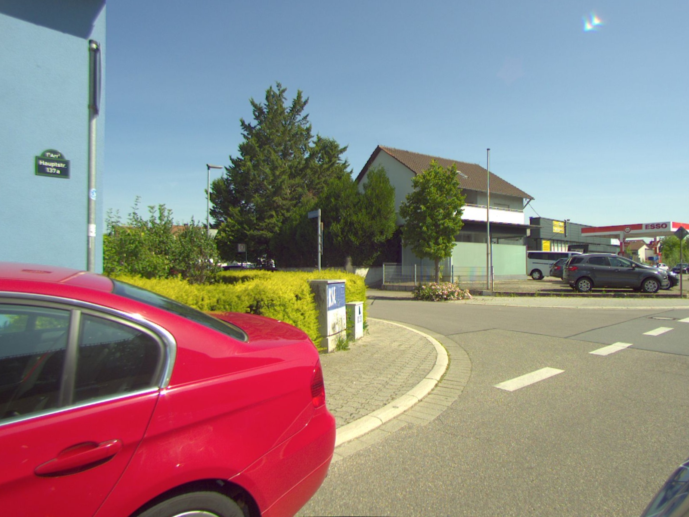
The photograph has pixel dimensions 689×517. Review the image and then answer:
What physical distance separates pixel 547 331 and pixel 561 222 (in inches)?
1786

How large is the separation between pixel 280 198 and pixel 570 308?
23.9 metres

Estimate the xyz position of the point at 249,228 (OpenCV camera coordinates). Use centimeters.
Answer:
(-741, -224, 3354)

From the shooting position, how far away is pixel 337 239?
27.1m

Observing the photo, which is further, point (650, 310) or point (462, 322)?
point (650, 310)

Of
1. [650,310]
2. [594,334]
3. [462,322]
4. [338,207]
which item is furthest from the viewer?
[338,207]

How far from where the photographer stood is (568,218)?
50.0m

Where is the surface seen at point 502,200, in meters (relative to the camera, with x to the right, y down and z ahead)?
(12.87, -4.54, 34.65)

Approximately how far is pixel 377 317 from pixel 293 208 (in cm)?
2373

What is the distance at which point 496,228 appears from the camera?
90.3ft

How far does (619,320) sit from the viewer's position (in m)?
10.7

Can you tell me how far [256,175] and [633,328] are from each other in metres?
29.8

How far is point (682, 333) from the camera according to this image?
8.69m

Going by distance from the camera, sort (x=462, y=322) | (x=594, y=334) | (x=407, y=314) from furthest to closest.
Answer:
(x=407, y=314)
(x=462, y=322)
(x=594, y=334)

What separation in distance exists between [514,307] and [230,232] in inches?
977

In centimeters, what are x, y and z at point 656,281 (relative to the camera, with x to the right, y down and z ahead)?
(1299, 91, 1769)

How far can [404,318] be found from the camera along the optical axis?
11102 mm

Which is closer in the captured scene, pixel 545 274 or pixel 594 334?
pixel 594 334

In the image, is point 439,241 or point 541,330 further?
point 439,241

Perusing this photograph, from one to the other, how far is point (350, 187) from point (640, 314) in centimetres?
1908

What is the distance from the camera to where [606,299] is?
52.9 ft

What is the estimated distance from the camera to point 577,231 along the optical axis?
2049 inches

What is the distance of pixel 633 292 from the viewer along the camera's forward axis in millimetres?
17690
